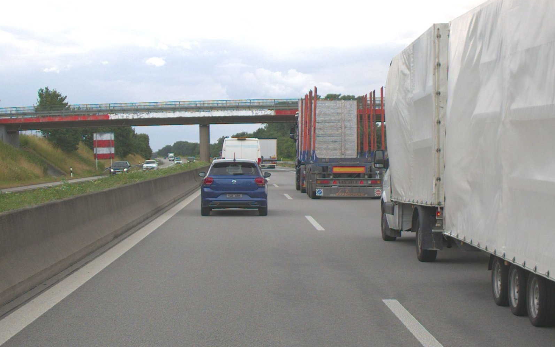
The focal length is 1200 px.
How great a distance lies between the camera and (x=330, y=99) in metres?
50.5

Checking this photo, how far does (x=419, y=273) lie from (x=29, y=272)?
523 cm

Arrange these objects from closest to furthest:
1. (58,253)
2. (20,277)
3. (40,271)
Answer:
(20,277)
(40,271)
(58,253)

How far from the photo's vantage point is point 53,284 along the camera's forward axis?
14166 millimetres

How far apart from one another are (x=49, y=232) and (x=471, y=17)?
5954mm

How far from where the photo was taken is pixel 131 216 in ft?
79.4

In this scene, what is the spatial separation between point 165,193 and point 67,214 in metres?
17.4

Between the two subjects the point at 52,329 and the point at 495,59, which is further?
the point at 495,59

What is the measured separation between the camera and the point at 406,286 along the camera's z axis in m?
14.0

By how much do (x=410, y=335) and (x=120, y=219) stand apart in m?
12.9

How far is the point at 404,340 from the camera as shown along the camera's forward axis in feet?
32.6

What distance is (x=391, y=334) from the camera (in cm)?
1036

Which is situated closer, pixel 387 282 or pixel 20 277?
pixel 20 277

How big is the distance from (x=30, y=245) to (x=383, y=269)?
16.2ft

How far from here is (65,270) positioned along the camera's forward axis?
15221mm

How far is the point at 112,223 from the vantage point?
2113 cm

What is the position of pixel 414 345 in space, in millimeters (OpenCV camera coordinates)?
(1116, 1384, 9715)

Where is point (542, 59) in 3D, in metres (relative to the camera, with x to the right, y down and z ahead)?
(2.26, -0.97, 10.23)

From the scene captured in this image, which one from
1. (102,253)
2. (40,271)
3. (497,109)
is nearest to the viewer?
(497,109)

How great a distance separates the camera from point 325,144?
40.6 metres

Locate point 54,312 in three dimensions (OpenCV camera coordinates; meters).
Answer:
(-2.18, 1.35, 11.68)

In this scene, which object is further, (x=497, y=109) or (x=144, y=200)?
(x=144, y=200)

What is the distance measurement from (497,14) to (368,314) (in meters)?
3.21
